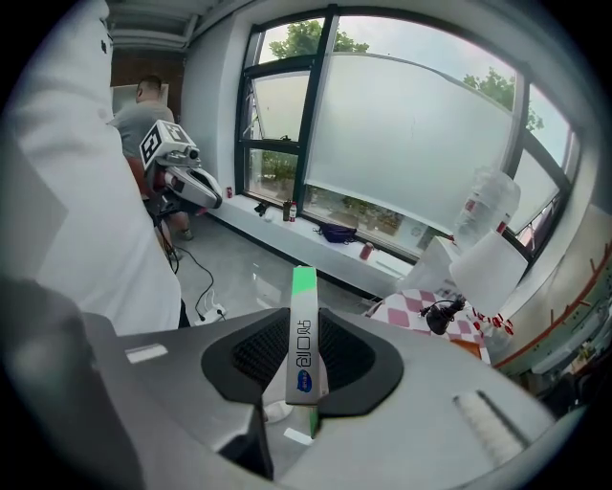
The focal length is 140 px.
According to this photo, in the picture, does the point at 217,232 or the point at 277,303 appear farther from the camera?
the point at 217,232

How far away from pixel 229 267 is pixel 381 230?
1561mm

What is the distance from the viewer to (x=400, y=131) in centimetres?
82.8

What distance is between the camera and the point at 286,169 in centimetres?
150.7

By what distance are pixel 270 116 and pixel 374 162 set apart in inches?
49.48

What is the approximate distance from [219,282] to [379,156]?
5.765ft

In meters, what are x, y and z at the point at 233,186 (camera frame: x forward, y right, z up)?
(1.765, -0.988, 0.753)

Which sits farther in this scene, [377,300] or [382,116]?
[377,300]

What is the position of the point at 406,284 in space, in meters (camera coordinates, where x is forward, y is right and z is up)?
(0.887, 0.717, -0.308)

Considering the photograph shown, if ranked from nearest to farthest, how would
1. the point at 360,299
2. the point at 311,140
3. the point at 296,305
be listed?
the point at 296,305 → the point at 311,140 → the point at 360,299

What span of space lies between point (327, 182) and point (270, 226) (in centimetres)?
72.1

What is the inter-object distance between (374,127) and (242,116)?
147.6 centimetres

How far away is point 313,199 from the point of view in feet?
4.998

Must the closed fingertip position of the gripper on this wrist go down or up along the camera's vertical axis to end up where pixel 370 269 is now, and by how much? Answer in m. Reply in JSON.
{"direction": "down", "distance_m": 0.178}

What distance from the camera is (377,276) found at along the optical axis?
112.0 centimetres

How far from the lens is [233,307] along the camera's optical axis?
1.019 meters

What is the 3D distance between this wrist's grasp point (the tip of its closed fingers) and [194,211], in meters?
0.268

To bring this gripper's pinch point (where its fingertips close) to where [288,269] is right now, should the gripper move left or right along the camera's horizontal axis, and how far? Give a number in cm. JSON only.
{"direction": "left", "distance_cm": 18.2}

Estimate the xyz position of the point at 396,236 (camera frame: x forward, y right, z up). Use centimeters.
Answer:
(129.9, 89.3, 4.7)

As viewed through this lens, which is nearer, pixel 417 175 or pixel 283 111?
pixel 417 175

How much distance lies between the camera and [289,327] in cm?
9.5

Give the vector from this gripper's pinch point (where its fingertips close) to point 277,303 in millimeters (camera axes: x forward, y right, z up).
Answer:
(1027, -233, -466)

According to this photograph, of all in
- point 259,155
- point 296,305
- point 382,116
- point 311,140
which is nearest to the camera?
point 296,305

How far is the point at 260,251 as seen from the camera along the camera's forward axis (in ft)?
5.276

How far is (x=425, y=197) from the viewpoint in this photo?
38.27 inches

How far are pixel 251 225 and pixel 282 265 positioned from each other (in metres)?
0.583

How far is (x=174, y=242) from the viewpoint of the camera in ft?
4.690
